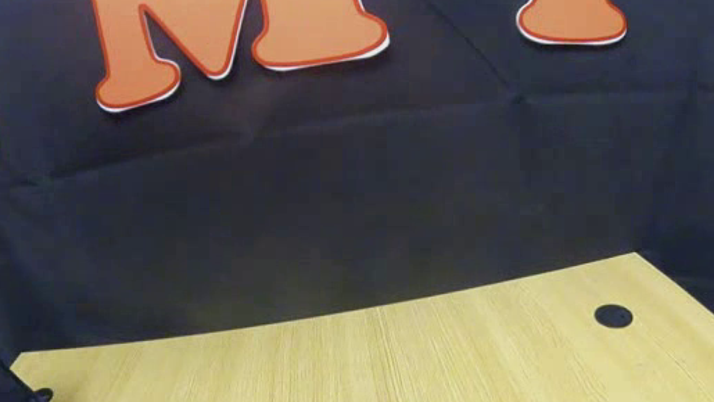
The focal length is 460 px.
> At which pixel can you see a wooden table, and how far away, in m?
[488, 373], 0.441 meters
> In the actual world, point [222, 384] is how far from point [445, 92]? I need it in m. Answer in a sentence.
They're about 0.490 meters apart.
> Depth estimate for point [6, 330], please. I need it in m. Answer in a sentence.
It's roughly 0.638 meters from the lens.
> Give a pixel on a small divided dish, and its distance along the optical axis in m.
I'd need a view that shows the small divided dish, and this one doesn't.
